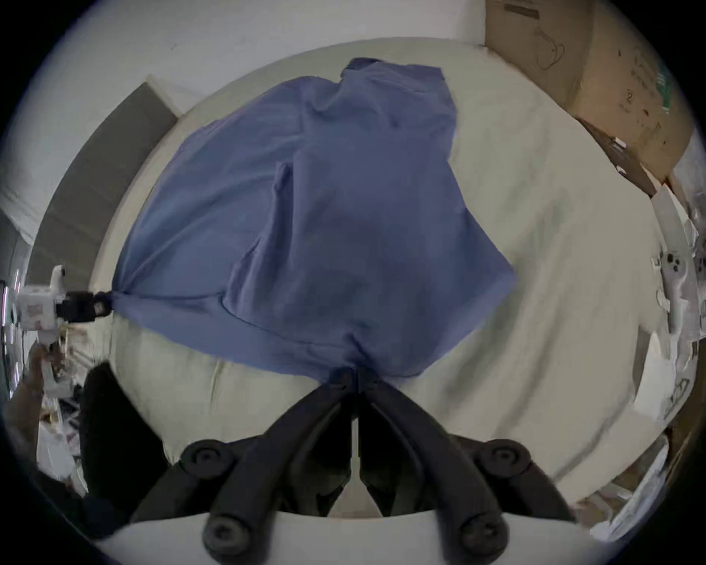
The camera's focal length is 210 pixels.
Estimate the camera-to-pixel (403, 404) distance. 7.4 centimetres
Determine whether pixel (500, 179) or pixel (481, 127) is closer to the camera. pixel (500, 179)
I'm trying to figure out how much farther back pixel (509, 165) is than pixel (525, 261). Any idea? 2.4 centimetres
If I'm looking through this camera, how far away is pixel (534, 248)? 13.0 centimetres
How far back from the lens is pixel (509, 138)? 16.6 centimetres
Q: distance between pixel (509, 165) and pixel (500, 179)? 2.9 centimetres
